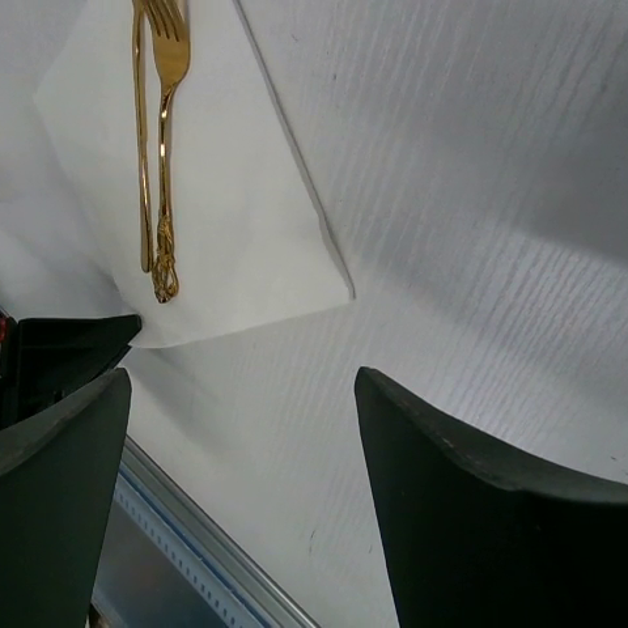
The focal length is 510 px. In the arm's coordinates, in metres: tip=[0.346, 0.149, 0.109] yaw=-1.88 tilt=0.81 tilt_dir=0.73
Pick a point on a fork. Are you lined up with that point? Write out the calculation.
Fork: at (170, 33)
Spot straight below the gripper: (397, 271)
Gap right in the image: about -0.132 m
Gap up in the image: about 0.088 m
Image right, in the arm's axes = (cos(yaw), sin(yaw)) = (cos(-1.88), sin(-1.88)) = (-0.304, -0.953)
Image up, in the arm's axes = (-sin(yaw), cos(yaw)) = (0.953, -0.304)
Move = gap right * image right + gap up * image up = -0.132 * (-0.304, -0.953) + 0.088 * (0.953, -0.304) = (0.124, 0.099) m
Goal = tip + move = (0.346, 0.149) + (0.124, 0.099) = (0.470, 0.248) m
Distance to move = sqrt(0.124^2 + 0.099^2) = 0.159 m
Lined up (within 0.02 m)? 0.159 >= 0.02, so no
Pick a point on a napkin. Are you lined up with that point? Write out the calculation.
Napkin: at (258, 258)
Spot straight below the gripper: (397, 271)
Gap right in the image: about -0.078 m
Gap up in the image: about -0.016 m (measured in the arm's xy plane; from this camera angle, the point appears above the landing spot)
Image right, in the arm's axes = (cos(yaw), sin(yaw)) = (cos(-1.88), sin(-1.88)) = (-0.304, -0.953)
Image up, in the arm's axes = (-sin(yaw), cos(yaw)) = (0.953, -0.304)
Move = gap right * image right + gap up * image up = -0.078 * (-0.304, -0.953) + (-0.016) * (0.953, -0.304) = (0.008, 0.079) m
Goal = tip + move = (0.346, 0.149) + (0.008, 0.079) = (0.354, 0.228) m
Distance to move = sqrt(0.008^2 + 0.079^2) = 0.079 m
Lined up (within 0.02 m)? 0.079 >= 0.02, so no
